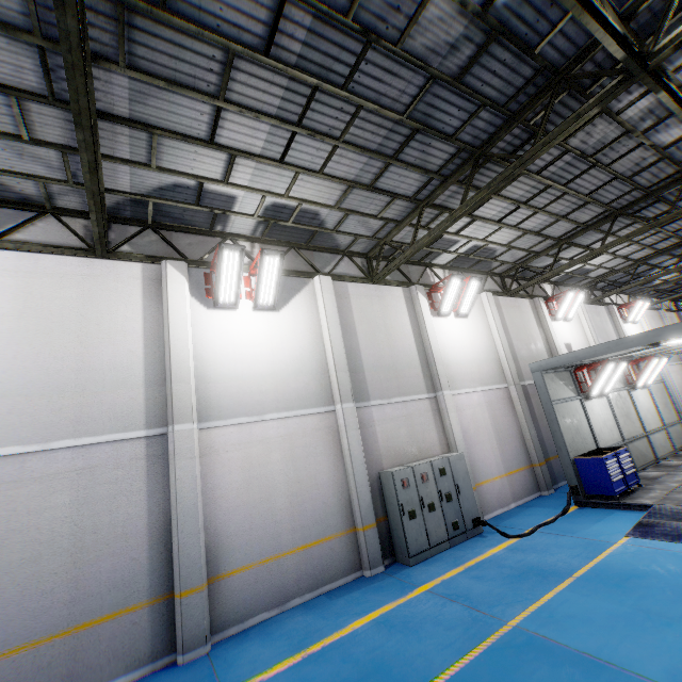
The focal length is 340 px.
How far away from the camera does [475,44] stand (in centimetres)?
575

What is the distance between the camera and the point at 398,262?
10.5 metres

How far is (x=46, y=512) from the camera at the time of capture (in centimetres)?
592

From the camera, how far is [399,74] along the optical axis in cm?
600

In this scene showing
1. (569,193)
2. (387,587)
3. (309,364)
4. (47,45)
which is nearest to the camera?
(47,45)

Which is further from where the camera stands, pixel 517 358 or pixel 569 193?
pixel 517 358

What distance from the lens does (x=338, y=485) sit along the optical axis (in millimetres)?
8695

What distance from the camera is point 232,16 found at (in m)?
4.80

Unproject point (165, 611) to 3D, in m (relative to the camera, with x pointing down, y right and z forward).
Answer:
(4.98, -3.23, 6.28)

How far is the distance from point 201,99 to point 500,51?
17.1 ft

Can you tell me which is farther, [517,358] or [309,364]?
[517,358]

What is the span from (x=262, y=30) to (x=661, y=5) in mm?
6593

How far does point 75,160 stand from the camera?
6.50 meters

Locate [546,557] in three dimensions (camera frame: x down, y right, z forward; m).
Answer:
(4.75, 4.49, 7.47)

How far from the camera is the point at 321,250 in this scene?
35.6 ft

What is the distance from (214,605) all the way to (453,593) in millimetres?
4684

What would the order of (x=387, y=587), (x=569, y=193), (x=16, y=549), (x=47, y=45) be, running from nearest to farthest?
(x=47, y=45), (x=16, y=549), (x=387, y=587), (x=569, y=193)

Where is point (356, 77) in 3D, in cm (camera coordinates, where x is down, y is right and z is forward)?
(-458, 27, 593)

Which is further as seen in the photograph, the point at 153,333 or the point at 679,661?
the point at 153,333

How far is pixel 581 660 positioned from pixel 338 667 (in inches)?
132

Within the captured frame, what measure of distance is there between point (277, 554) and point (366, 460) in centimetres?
310

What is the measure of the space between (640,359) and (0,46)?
19927 mm

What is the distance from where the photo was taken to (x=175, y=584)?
634cm
